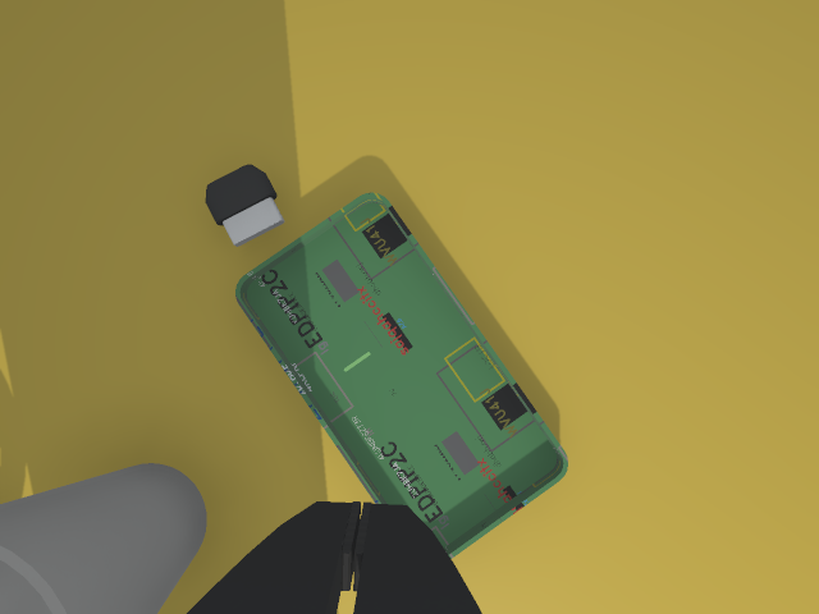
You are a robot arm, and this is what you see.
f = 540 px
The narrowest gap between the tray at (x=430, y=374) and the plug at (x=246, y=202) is 1.2 centimetres.
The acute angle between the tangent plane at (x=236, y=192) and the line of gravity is 90 degrees.
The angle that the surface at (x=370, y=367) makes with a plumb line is 90 degrees.
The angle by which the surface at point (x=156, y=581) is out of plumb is 6 degrees.
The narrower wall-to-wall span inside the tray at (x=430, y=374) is 7.6 centimetres.
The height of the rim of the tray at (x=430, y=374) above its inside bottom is 1.0 centimetres.
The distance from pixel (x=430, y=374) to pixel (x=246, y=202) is 11.2 centimetres.
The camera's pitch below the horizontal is 87 degrees.
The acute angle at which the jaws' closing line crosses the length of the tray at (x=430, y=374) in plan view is 53 degrees.
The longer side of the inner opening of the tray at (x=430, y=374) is 14.7 centimetres.
